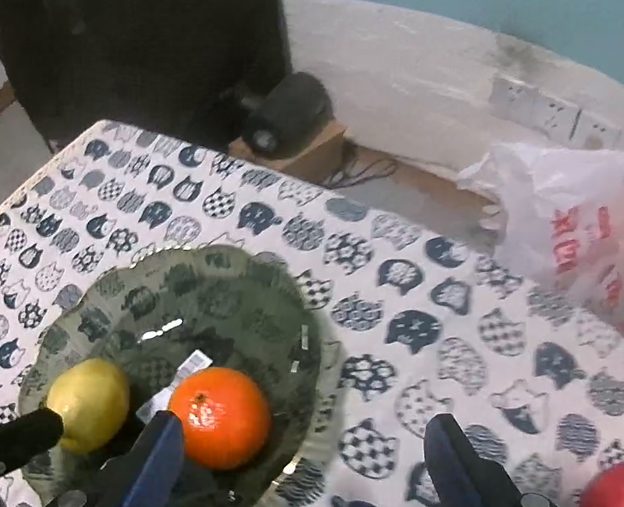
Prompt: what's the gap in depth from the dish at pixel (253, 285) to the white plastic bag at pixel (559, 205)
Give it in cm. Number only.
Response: 25.4

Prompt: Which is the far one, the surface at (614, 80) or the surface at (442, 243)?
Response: surface at (614, 80)

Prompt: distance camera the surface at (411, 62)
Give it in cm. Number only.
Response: 77.1

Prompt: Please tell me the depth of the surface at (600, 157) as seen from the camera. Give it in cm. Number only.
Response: 58.5

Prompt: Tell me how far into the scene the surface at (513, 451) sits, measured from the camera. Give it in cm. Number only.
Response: 23.8

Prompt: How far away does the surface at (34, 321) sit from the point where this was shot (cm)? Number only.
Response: 36.0

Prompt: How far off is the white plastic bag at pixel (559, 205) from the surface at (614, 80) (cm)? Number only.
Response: 26.0

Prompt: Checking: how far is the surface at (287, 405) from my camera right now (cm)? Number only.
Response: 27.2

